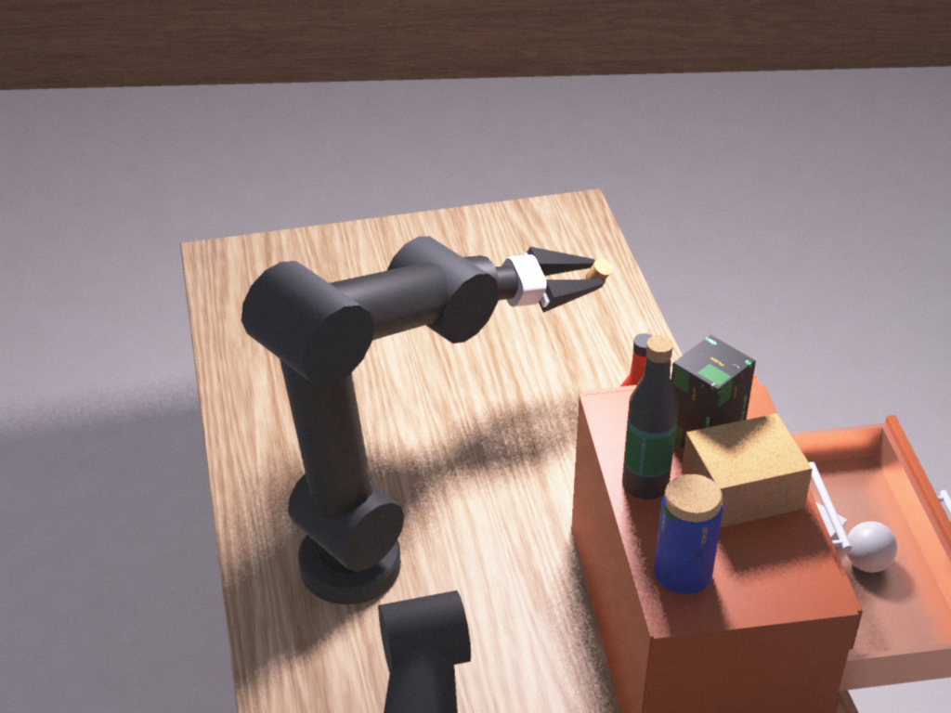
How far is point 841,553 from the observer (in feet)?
6.649

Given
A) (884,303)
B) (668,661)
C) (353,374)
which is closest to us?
(668,661)

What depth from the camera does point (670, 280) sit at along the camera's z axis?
3915 millimetres

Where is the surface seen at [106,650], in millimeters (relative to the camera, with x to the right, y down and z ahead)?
(-740, 589, 3019)

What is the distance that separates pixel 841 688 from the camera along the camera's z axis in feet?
6.098

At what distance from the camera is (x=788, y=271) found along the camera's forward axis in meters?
3.944

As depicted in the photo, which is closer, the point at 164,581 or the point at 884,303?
the point at 164,581

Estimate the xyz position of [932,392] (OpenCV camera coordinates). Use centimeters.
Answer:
(109.1, 8.5, 359.2)

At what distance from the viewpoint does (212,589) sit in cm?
313.7

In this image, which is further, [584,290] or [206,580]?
[206,580]

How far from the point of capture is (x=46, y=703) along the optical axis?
2.924m

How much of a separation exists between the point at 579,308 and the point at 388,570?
2.237 ft

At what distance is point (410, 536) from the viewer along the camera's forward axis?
2178mm

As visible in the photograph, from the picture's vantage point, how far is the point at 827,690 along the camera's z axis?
6.009ft

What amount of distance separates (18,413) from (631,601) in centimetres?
214.8

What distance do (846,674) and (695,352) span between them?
435 millimetres

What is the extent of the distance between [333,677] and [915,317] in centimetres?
228.7
